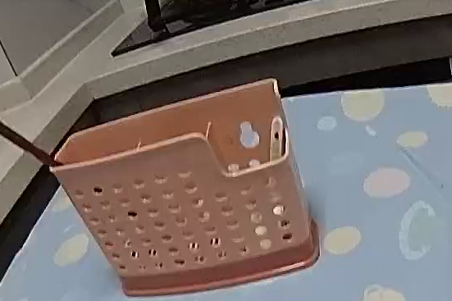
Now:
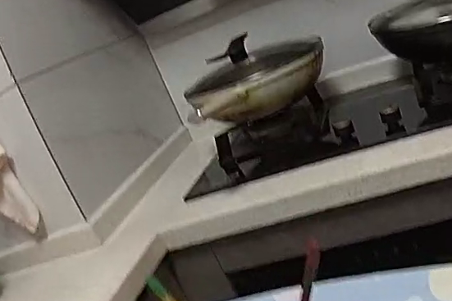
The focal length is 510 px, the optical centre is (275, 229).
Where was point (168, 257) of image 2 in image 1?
[93, 105]
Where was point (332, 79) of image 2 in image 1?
out of view
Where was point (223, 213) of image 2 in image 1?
[149, 61]
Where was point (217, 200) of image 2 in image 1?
[144, 52]
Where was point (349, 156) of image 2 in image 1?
[274, 10]
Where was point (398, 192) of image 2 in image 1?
[319, 42]
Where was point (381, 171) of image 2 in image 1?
[303, 20]
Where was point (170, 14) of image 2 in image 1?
out of view
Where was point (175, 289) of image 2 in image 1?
hidden
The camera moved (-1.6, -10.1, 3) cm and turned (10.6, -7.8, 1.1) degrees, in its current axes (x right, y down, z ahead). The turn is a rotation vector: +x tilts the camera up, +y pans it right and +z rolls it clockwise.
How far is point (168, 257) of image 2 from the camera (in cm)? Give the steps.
Match in image 1: (93, 105)
Lens distortion: too large to triangulate
Depth ≈ 93.4 cm
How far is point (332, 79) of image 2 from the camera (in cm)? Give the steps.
Match in image 1: out of view, so can't triangulate
Depth ≈ 128.5 cm
